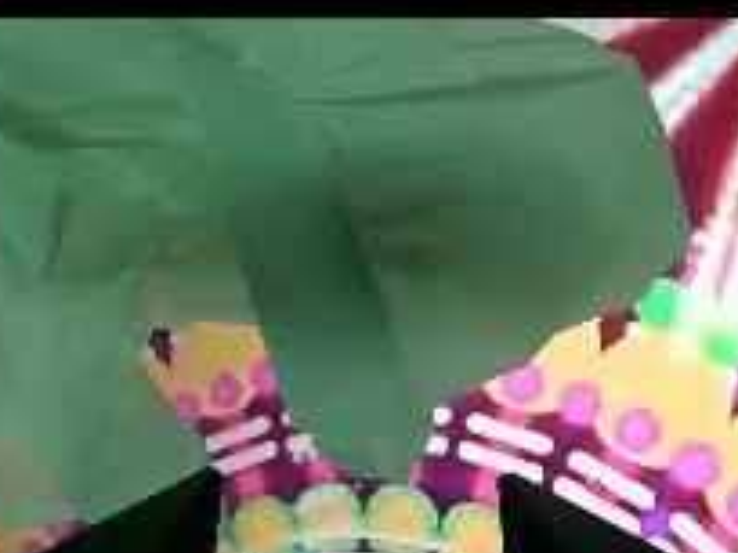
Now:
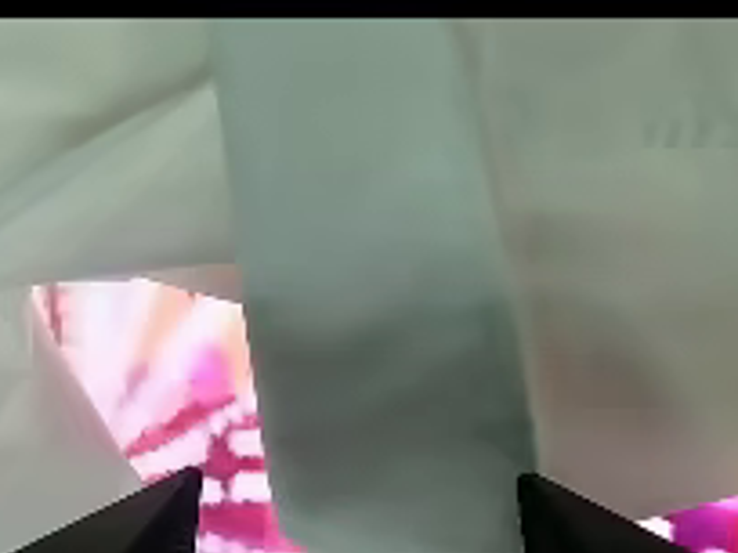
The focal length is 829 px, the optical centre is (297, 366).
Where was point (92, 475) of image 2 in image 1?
[155, 437]
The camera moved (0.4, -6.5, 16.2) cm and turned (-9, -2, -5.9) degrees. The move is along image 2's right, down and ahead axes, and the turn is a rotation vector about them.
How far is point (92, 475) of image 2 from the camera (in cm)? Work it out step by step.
Same point in image 1: (155, 437)
Lens distortion: small
Corrected for the turn = (155, 437) rotated by (9, 2, 5.9) degrees = (185, 293)
Disparity in y = 293 - 475 = -182 px
Pixels from centre = 293 - 366 = -73 px
Depth = (focal length * move down - pixels from centre * move ahead) / disparity = (829 * (-6.5) - (-73) * 16.2) / (-182) = (-5388.5 - (-1182.6)) / (-182) = -4205.9 / (-182) = 23.1 cm
